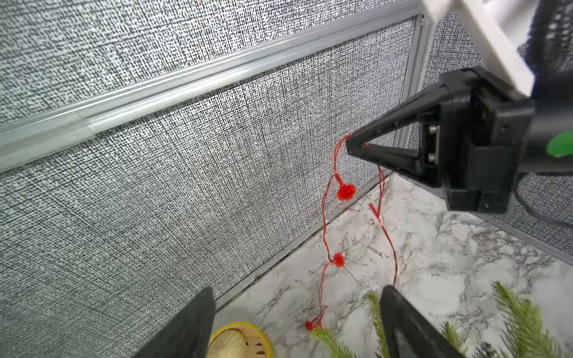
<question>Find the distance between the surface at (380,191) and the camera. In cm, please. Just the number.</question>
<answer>67.1</answer>
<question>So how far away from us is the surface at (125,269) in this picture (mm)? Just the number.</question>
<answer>374</answer>
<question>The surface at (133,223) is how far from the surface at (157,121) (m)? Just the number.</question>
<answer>0.176</answer>
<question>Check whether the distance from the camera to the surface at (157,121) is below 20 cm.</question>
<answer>nope</answer>
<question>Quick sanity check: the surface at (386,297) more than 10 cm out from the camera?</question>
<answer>nope</answer>
